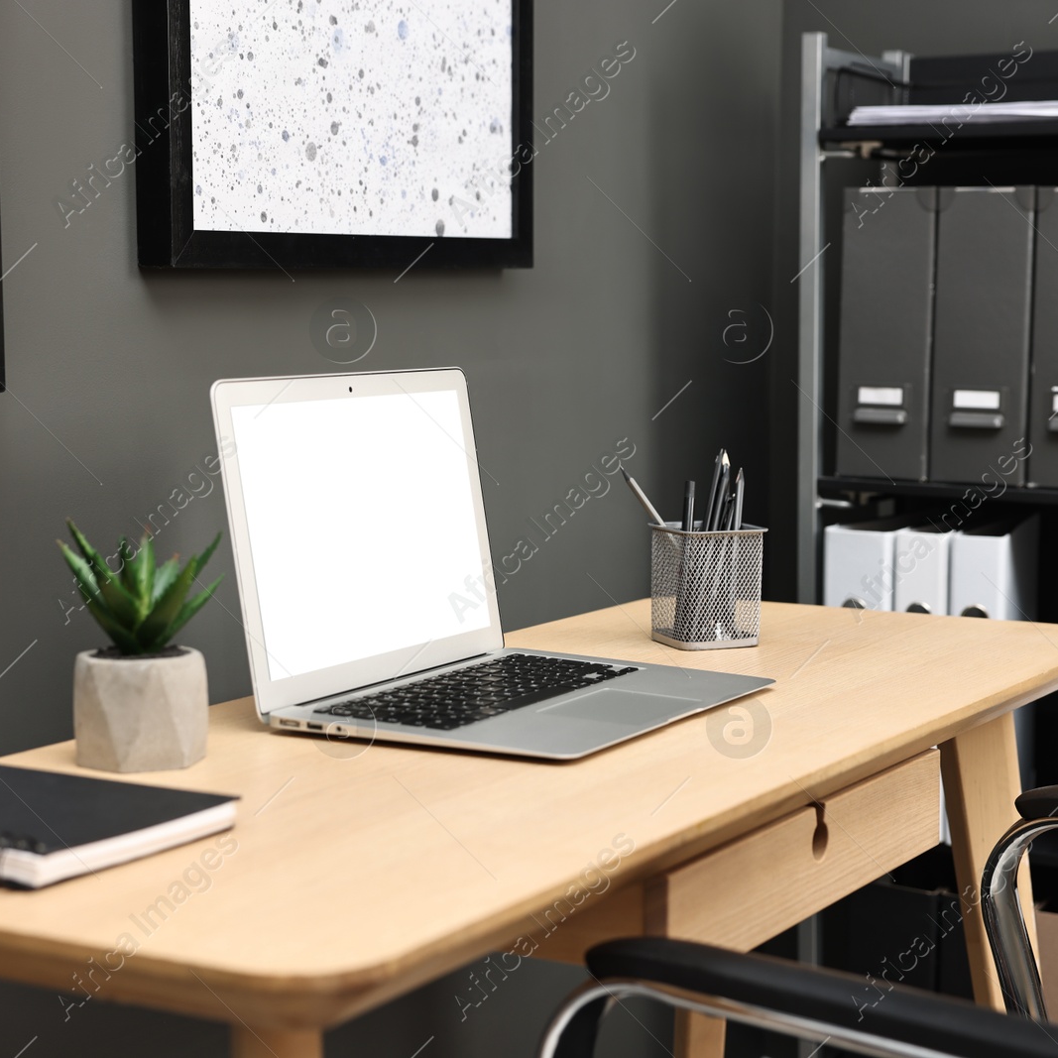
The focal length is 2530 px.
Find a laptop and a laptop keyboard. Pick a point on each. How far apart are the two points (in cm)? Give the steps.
Laptop: pixel (403, 582), depth ≈ 185.6 cm
Laptop keyboard: pixel (475, 692), depth ≈ 178.1 cm
Difference in the image plane ≈ 9.4 cm
Depth difference = 185.6 - 178.1 = 7.5 cm
Distance = √(difference in the image plane² + depth difference²) = √(9.4² + 7.5²) = 12.0 cm
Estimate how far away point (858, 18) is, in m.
2.806
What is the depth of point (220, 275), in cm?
196.5
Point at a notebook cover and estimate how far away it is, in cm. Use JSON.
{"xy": [10, 804], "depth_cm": 145.9}
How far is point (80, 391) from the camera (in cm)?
184.5
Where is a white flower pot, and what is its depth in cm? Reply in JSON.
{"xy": [141, 709], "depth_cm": 157.5}
